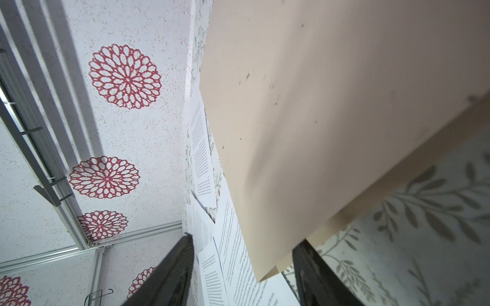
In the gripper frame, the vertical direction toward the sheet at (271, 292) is down.
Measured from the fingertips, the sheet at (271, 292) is 131 mm away.
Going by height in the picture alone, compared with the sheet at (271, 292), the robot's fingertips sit higher.
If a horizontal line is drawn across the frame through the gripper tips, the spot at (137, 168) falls above it.
